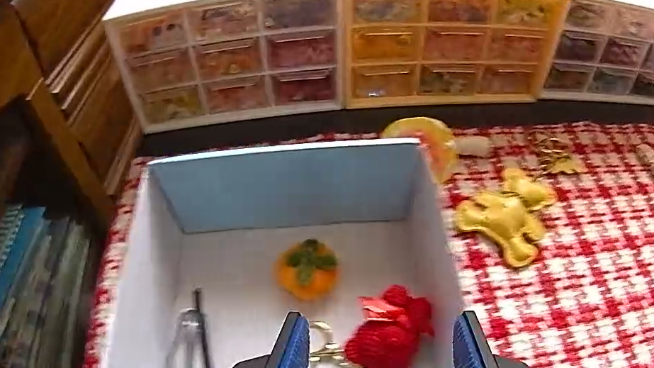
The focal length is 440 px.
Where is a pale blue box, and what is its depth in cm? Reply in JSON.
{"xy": [280, 184], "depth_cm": 24.9}
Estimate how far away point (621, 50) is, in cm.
35.0
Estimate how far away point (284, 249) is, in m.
0.27
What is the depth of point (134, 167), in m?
0.31
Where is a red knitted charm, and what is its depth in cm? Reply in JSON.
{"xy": [393, 340], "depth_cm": 21.0}
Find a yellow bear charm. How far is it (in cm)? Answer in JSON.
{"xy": [510, 213], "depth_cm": 27.8}
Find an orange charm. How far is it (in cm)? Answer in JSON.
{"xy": [308, 269], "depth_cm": 24.1}
